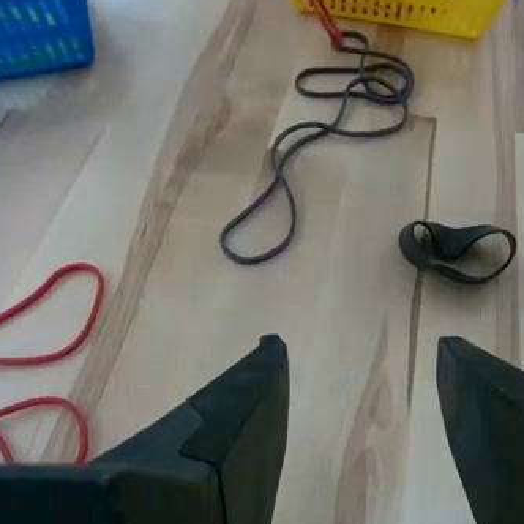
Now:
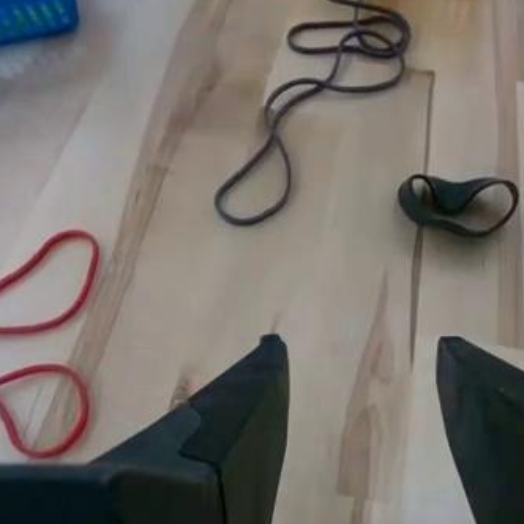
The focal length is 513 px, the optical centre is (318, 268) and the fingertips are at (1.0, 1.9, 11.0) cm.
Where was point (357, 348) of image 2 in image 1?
[356, 390]
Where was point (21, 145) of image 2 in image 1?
[31, 177]
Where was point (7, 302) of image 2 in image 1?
[11, 332]
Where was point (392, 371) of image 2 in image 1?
[389, 415]
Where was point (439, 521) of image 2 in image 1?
out of view
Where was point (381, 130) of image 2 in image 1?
[384, 174]
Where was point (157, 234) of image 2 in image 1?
[162, 270]
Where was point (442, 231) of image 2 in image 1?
[441, 277]
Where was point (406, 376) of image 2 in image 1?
[403, 420]
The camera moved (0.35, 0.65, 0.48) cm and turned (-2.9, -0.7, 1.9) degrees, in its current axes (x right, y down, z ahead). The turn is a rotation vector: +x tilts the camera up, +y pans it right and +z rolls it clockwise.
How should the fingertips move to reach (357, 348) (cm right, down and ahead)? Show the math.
Same point in image 1: (356, 390)
Lens distortion: small
Without the rotation = (356, 390) rotated by (2.9, 0.7, -1.9) degrees = (365, 362)
Shift in y = 362 - 348 = 14 px
Pixels from centre = 362 - 268 = 94 px
Depth = (focal length * move down - pixels from centre * move ahead) / shift = (513 * 0.65 - 94 * 0.48) / 14 = (333.45 - 45.12) / 14 = 288.33 / 14 = 20.6 cm
Right of the camera = (x - centre x) * depth / focal length = (357 - 318) * 20.6 / 513 = 1.6 cm
Down from the camera = (y - centre y) * depth / focal length = (348 - 268) * 20.6 / 513 = 3.2 cm
Offset = (right, down, depth) - fingertips = (1.6, 3.2, 20.6) - (1.0, 1.9, 11.0) = (0.6, 1.3, 9.6) cm
Between the fingers? no
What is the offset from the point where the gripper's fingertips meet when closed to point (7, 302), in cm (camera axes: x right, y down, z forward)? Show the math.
Same point in image 1: (11, 332)
Lens distortion: small
Without the rotation = (11, 332) rotated by (2.9, 0.7, -1.9) degrees = (23, 315)
Shift in x = 23 - 7 = 16 px
Pixels from centre = 23 - 318 = -295 px
Depth = (focal length * move right - pixels from centre * move ahead) / shift = (513 * 0.35 - (-295) * 0.48) / 16 = (179.55 - (-141.6)) / 16 = 321.15 / 16 = 20.1 cm
Right of the camera = (x - centre x) * depth / focal length = (7 - 318) * 20.1 / 513 = -12.2 cm
Down from the camera = (y - centre y) * depth / focal length = (302 - 268) * 20.1 / 513 = 1.3 cm
Offset = (right, down, depth) - fingertips = (-12.2, 1.3, 20.1) - (1.0, 1.9, 11.0) = (-13.2, -0.6, 9.1) cm
Between the fingers? no
